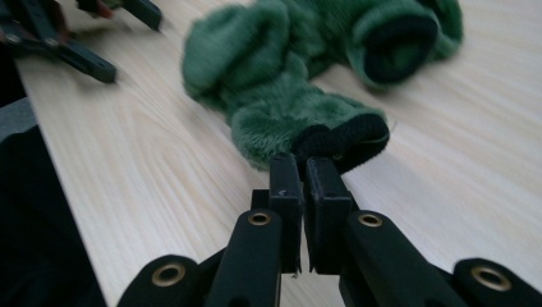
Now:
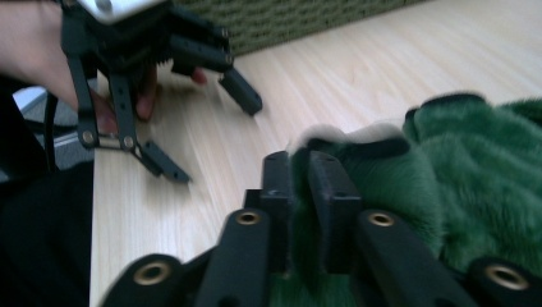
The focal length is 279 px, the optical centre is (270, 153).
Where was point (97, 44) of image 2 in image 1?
out of view
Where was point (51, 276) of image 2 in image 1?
[15, 219]
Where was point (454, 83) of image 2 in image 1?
out of view
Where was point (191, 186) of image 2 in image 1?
[119, 82]
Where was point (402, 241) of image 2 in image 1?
on the gripper
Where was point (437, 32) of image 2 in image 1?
out of view
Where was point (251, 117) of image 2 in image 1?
[157, 31]
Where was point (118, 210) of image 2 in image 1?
[61, 114]
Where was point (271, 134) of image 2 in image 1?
[178, 38]
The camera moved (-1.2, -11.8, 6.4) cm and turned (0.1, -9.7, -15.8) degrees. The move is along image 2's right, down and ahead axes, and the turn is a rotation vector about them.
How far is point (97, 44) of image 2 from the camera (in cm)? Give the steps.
Match in image 1: out of view, so can't triangulate
Depth by eye ≈ 17.4 cm
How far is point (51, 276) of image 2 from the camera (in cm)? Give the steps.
Match in image 1: (15, 219)
Lens distortion: small
With the camera's turn undone = (15, 219) rotated by (-0.1, 9.7, 15.8) degrees = (83, 154)
Disparity in y = 154 - 276 = -122 px
Pixels from centre = 154 - 153 = 1 px
Depth = (focal length · move down - pixels from centre · move ahead) / disparity = (279 · (-11.8) - 1 · 6.4) / (-122) = (-3292.2 - 6.4) / (-122) = -3298.6 / (-122) = 27.0 cm
